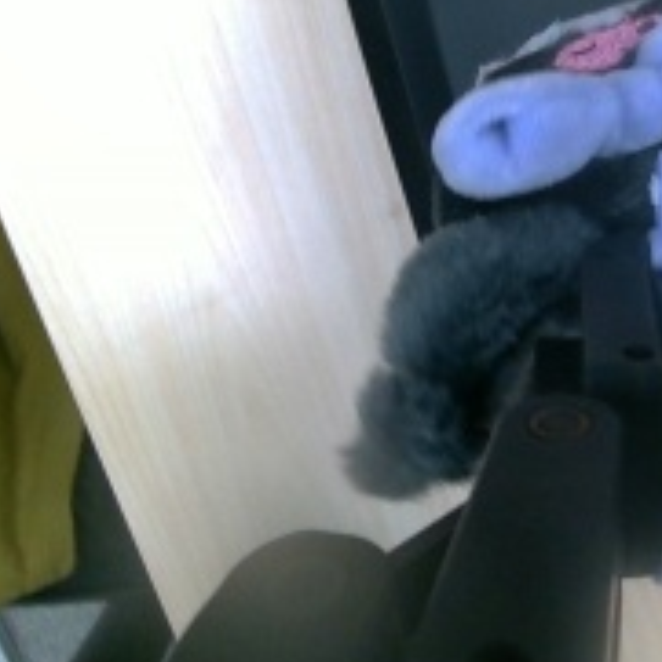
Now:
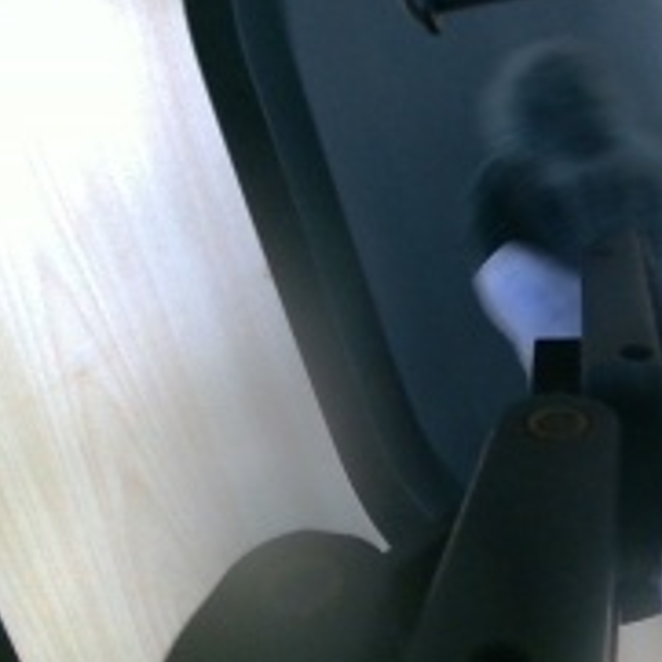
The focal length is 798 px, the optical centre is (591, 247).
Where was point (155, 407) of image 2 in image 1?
[279, 336]
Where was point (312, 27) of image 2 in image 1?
out of view
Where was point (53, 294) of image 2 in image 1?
[186, 226]
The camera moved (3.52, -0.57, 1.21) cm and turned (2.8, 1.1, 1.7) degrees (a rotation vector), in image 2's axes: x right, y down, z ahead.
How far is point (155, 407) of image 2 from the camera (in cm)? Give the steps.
Same point in image 1: (279, 336)
Lens distortion: small
Corrected for the turn = (279, 336) rotated by (-2.8, -1.1, -1.7) degrees = (262, 386)
Disparity in x = 262 - 155 = 107 px
Pixels from centre = 262 - 591 = -329 px
Depth = (focal length * move right - pixels from centre * move ahead) / disparity = (798 * 3.52 - (-329) * 1.21) / 107 = (2808.96 - (-398.09)) / 107 = 3207.05 / 107 = 30.0 cm
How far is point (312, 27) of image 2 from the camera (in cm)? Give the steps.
Same point in image 1: out of view, so can't triangulate
Depth by eye ≈ 26.2 cm
